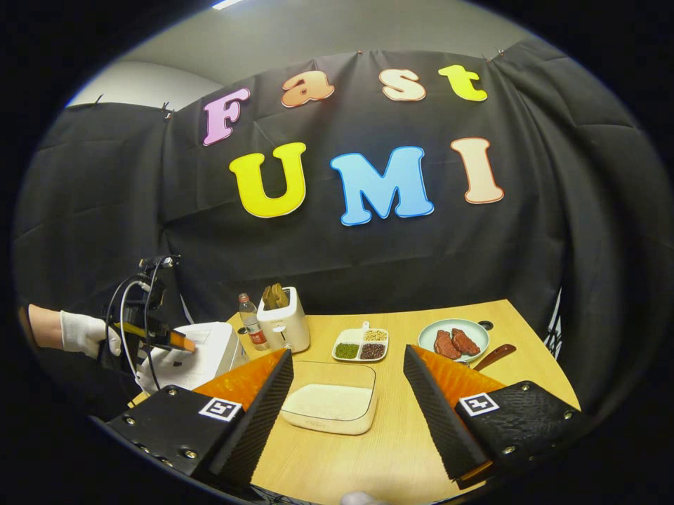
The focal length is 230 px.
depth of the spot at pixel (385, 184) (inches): 29.8
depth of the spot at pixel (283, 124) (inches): 29.3
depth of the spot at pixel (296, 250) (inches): 33.5
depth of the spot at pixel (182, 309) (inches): 37.0
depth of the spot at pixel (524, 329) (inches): 18.1
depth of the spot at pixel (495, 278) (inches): 28.7
